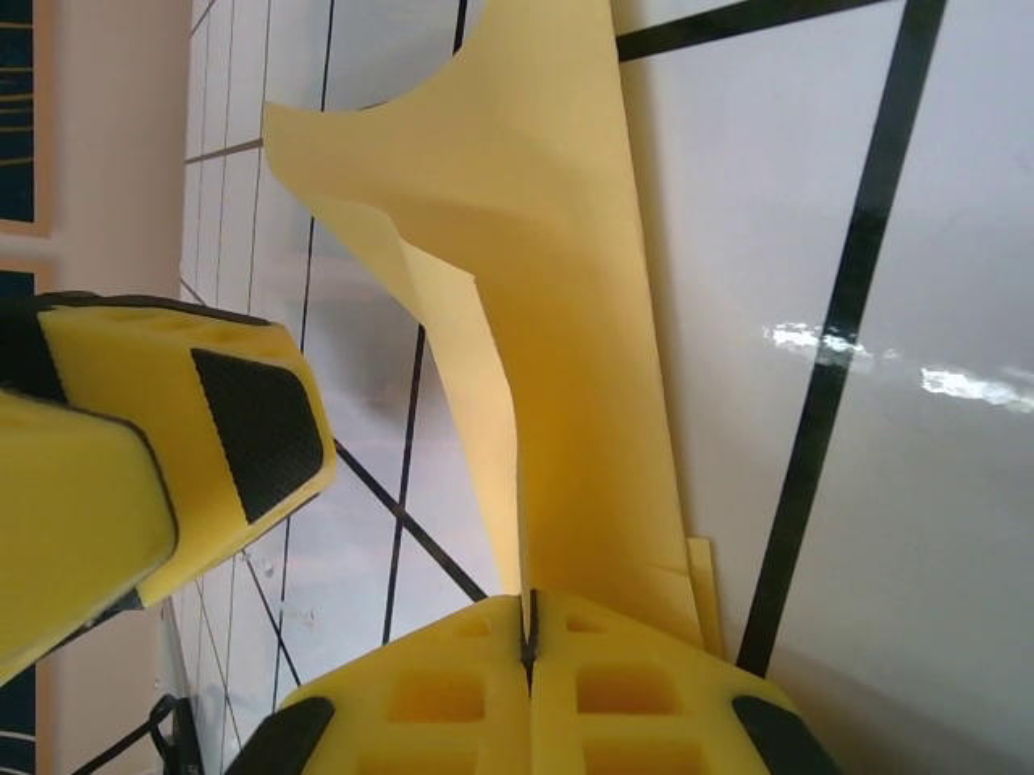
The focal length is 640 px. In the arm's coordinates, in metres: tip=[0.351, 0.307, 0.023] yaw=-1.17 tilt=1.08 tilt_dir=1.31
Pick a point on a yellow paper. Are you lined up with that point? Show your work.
Yellow paper: at (493, 170)
Where the gripper would land if it went straight down: (592, 618)
Error right in the picture ≈ -0.012 m
Error up in the picture ≈ 0.076 m
Picture right, in the arm's axes = (cos(yaw), sin(yaw)) = (cos(-1.17), sin(-1.17)) = (0.390, -0.921)
Picture up, in the arm's axes = (-sin(yaw), cos(yaw)) = (0.921, 0.390)
Move = error right × picture right + error up × picture up = -0.012 × (0.390, -0.921) + 0.076 × (0.921, 0.390) = (0.065, 0.041) m
Target = tip + move = (0.351, 0.307) + (0.065, 0.041) = (0.416, 0.348) m
Length of the move = √(0.065² + 0.041²) = 0.077 m
Lined up (within 0.02 m)? 0.077 ≥ 0.02, so no
